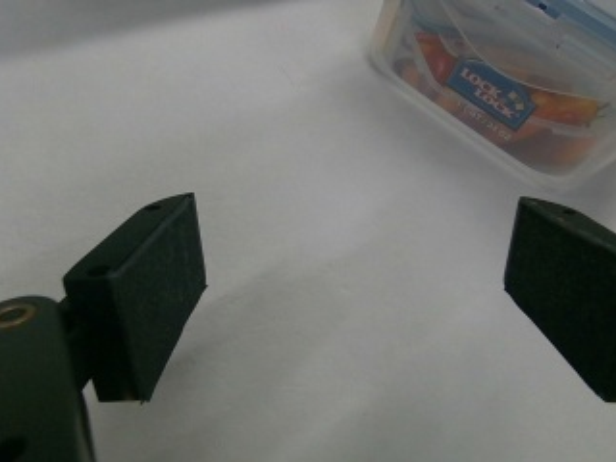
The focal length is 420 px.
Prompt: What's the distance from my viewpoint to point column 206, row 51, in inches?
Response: 7.1 in, roughly.

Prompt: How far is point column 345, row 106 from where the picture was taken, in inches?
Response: Approximately 7.1 in.

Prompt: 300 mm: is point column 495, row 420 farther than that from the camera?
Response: No.

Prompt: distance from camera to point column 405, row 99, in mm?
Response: The camera is 191 mm from point column 405, row 99.

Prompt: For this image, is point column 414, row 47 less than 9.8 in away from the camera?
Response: Yes.

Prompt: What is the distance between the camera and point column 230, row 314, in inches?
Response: 5.0 in, roughly.

